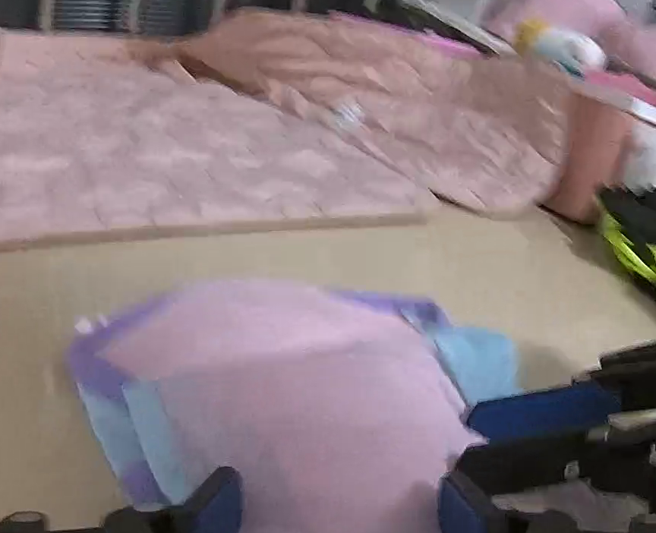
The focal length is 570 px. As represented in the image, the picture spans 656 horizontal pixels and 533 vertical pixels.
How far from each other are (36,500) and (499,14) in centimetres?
87.2

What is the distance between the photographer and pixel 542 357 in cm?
30.1

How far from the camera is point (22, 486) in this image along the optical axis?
0.502 ft

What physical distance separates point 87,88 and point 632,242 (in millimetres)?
593

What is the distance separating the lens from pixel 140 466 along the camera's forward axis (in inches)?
6.54

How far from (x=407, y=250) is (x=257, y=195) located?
11.0cm

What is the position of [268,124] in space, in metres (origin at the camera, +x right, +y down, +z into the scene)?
(-0.063, -0.152, 0.588)

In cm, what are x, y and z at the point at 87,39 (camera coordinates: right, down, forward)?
(-33.3, -32.8, 70.2)

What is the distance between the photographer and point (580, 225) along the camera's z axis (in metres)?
0.568

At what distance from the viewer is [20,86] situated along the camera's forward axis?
1.856 ft

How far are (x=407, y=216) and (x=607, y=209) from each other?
19.8cm

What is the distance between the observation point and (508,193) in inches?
21.36

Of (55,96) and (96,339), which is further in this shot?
(55,96)

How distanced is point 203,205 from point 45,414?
20.1cm

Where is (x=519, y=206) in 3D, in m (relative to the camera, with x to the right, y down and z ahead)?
(0.185, -0.061, 0.529)

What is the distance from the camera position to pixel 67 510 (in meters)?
0.151

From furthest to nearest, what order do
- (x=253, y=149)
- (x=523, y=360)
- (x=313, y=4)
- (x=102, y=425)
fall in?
(x=313, y=4), (x=253, y=149), (x=523, y=360), (x=102, y=425)

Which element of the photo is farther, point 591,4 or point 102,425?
point 591,4

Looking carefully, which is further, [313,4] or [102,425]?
[313,4]

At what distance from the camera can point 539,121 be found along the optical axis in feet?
1.842

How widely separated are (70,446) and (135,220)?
0.176 metres

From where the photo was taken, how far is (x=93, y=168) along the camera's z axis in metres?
0.382

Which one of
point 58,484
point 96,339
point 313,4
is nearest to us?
point 58,484
